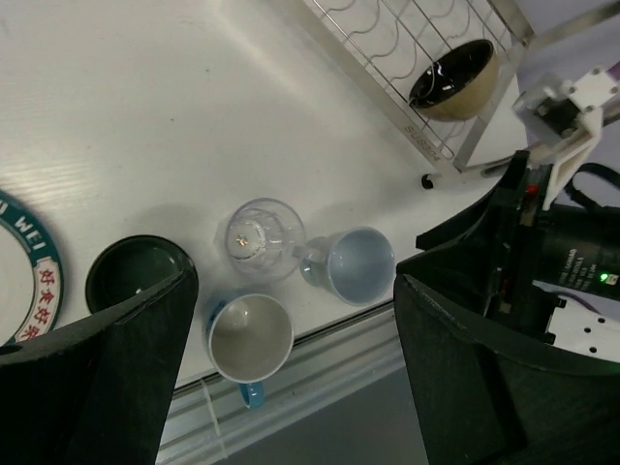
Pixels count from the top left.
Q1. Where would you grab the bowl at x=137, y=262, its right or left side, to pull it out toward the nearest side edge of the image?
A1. left

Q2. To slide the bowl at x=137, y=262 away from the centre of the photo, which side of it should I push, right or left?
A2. right

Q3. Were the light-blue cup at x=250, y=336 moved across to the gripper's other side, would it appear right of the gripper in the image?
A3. yes

